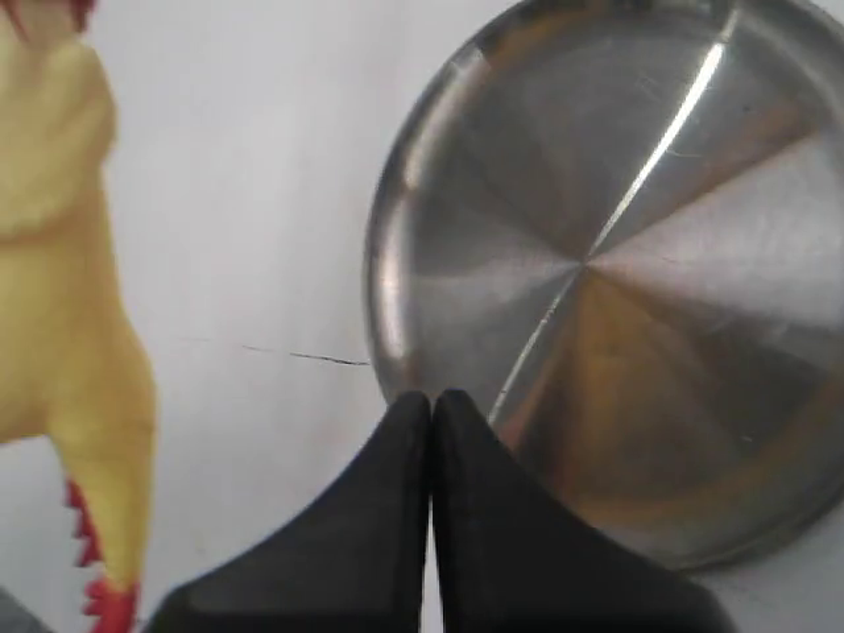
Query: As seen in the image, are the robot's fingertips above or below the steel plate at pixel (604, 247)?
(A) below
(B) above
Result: (A) below
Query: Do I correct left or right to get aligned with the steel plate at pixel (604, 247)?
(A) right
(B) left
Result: (A) right
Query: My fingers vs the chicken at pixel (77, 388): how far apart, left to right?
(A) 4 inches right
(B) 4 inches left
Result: (B) 4 inches left
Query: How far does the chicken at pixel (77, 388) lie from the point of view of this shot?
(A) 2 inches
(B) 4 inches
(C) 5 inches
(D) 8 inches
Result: (D) 8 inches
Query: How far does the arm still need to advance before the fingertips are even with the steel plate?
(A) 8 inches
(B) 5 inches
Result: (A) 8 inches
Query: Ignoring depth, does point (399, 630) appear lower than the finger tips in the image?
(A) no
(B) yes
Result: (B) yes
